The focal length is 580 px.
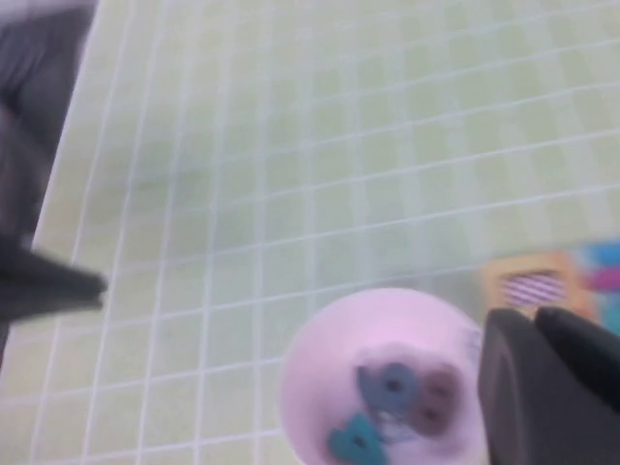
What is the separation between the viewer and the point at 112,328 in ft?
1.480

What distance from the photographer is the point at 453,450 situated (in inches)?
13.30

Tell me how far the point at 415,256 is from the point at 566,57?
234mm

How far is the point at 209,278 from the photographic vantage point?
1.500 feet

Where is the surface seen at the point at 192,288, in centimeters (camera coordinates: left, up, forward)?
(8.6, -3.8, 45.6)

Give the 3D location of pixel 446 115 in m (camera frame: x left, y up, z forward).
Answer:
(-0.121, 0.104, 0.495)

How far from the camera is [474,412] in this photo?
34.7 cm

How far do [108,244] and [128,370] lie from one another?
127 millimetres

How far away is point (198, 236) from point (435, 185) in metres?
0.196

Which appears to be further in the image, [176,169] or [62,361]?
[176,169]

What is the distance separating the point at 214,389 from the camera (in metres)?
0.400

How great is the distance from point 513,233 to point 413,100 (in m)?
0.165

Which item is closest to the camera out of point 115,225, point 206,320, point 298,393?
point 298,393

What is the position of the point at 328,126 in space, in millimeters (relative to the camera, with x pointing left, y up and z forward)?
(-24, 101, 523)

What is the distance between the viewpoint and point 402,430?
1.140 ft

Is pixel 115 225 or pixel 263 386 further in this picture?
pixel 115 225

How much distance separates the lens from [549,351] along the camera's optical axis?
0.093m

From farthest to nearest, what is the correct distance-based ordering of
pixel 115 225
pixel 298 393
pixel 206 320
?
pixel 115 225, pixel 206 320, pixel 298 393

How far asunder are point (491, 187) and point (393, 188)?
0.073 metres

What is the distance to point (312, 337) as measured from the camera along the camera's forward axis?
0.377 m

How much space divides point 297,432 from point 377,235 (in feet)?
0.538

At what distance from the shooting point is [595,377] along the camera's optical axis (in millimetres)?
91

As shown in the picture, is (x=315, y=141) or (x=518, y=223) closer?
(x=518, y=223)
